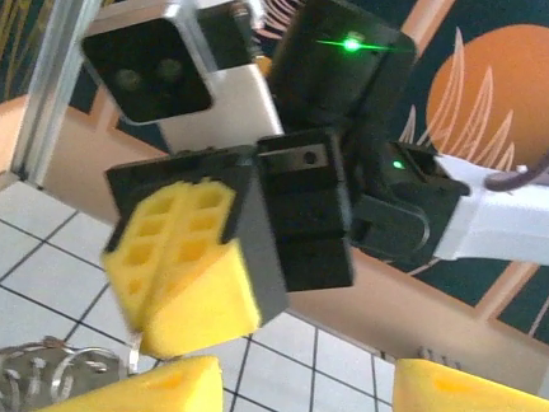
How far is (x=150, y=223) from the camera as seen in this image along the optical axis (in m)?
0.182

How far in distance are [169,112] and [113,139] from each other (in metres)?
0.625

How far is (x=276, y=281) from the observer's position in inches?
7.60

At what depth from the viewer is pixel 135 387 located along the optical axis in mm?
79

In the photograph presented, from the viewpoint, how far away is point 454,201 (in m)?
0.304

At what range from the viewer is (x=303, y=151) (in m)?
0.211

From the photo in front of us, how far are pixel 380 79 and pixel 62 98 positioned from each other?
625mm

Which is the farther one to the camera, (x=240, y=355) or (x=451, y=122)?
(x=451, y=122)

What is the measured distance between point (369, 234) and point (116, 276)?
164mm

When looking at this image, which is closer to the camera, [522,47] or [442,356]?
[522,47]

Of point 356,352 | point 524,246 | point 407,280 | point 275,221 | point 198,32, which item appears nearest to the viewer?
point 198,32

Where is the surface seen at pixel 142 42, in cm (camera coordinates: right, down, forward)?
(-4.7, -5.9, 18.2)

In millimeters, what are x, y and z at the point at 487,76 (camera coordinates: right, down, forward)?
(299, -181, 686)

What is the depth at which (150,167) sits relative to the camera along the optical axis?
218 millimetres

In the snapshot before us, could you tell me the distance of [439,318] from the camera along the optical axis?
0.861 meters

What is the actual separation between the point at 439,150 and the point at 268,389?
0.416 metres

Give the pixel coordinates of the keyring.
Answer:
(23, 387)

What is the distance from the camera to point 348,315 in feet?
2.873
